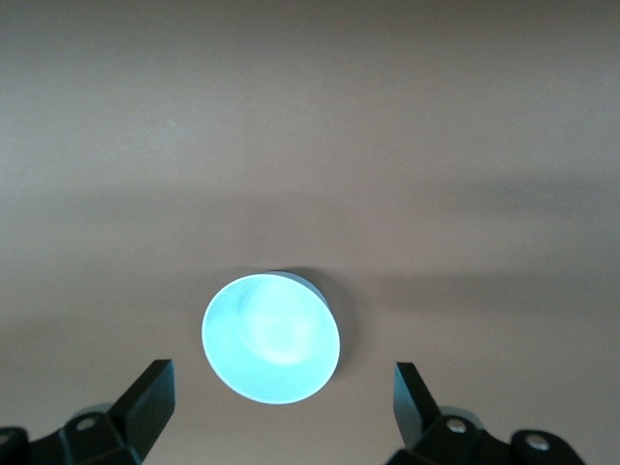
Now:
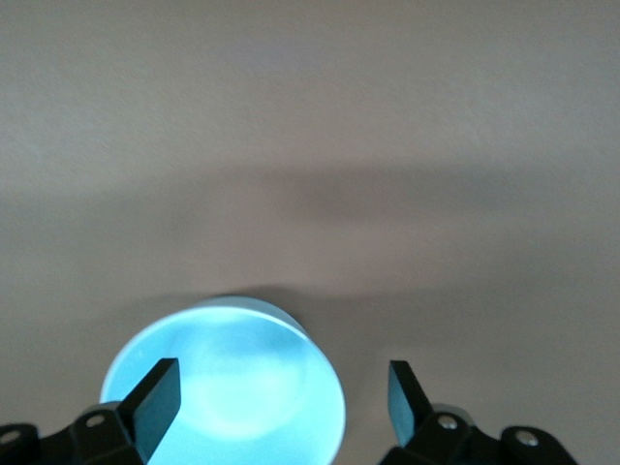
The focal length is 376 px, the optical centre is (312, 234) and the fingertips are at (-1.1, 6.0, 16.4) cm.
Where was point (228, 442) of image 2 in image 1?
[271, 364]
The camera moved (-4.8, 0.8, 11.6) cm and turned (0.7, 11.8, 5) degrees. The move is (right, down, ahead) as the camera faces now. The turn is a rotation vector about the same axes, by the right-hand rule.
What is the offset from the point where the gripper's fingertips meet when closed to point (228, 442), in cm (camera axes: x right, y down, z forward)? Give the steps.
Same point in image 1: (271, 364)
Lens distortion: small
With the camera's turn undone = (271, 364) rotated by (-0.7, -11.8, -5) degrees = (202, 381)
Shift in y = 381 - 442 = -61 px
Pixels from centre = 381 - 234 = 147 px
Depth = (focal length * move down - pixels from centre * move ahead) / shift = (376 * 0.8 - 147 * 11.6) / (-61) = (300.8 - 1705.2) / (-61) = -1404.4 / (-61) = 23.0 cm
Right of the camera = (x - centre x) * depth / focal length = (228 - 312) * 23.0 / 376 = -5.1 cm
Down from the camera = (y - centre y) * depth / focal length = (442 - 234) * 23.0 / 376 = 12.7 cm
From the fingertips = (right, down, depth) - fingertips = (-5.1, 12.7, 23.0) - (-1.1, 6.0, 16.4) = (-4.0, 6.7, 6.6) cm
Would closing now pinch that exact spot? no
